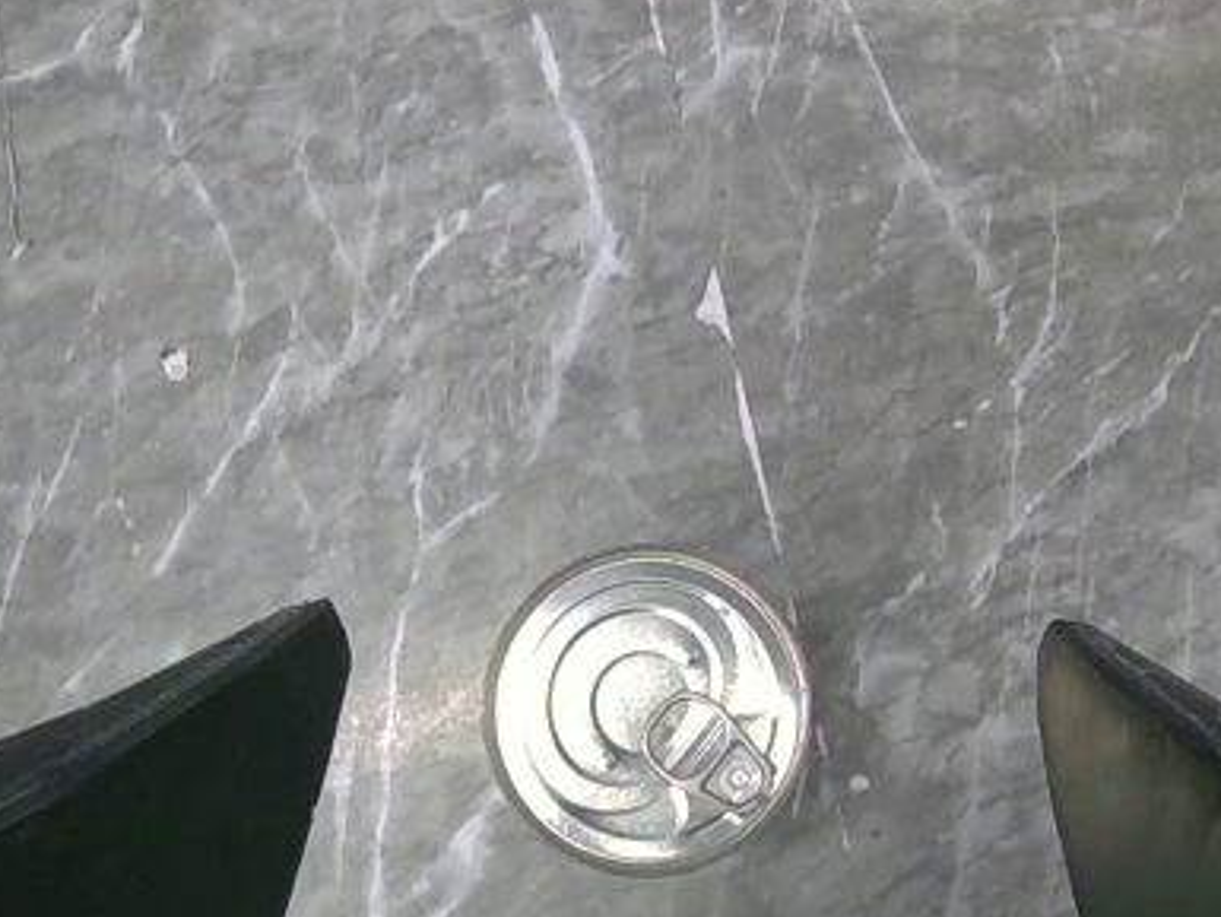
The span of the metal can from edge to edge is 7.2 centimeters.
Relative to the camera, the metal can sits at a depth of 28.4 centimeters.
